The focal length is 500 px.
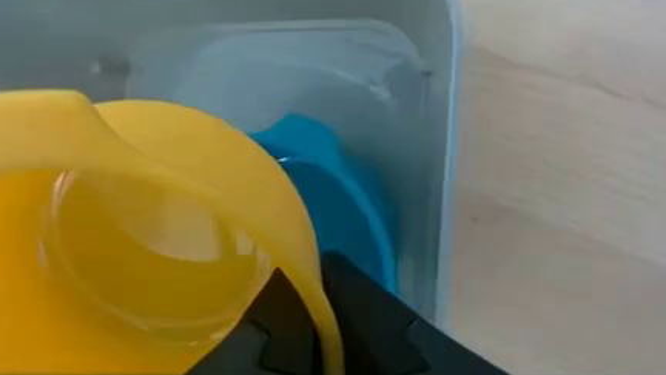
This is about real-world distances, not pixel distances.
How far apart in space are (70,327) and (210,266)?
0.037 m

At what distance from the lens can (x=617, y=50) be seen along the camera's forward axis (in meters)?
0.171

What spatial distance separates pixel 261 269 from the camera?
0.395 feet

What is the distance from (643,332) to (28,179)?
0.200 meters

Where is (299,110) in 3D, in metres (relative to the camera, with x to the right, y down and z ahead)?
(-0.013, -0.029, 0.191)

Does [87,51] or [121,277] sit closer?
[121,277]

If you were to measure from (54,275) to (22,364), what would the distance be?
22 millimetres

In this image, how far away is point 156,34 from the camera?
7.51 inches

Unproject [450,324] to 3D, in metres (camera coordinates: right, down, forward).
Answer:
(0.045, 0.053, 0.200)

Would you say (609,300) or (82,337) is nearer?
(82,337)

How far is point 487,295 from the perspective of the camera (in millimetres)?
195

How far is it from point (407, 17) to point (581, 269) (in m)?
0.106

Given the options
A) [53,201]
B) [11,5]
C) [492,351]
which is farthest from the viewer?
[492,351]

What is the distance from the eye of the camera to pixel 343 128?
0.188 meters

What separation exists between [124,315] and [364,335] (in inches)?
3.05

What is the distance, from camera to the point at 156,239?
0.394ft

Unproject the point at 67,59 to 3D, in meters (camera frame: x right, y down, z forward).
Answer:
(-0.098, -0.047, 0.174)

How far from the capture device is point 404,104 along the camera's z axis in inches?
7.22

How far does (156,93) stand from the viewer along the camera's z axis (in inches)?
7.83

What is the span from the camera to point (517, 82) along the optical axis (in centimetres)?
17.9

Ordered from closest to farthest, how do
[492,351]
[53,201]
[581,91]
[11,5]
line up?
[53,201]
[11,5]
[581,91]
[492,351]

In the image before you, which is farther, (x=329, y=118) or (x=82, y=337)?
(x=329, y=118)

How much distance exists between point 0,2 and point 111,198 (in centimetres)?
8.1
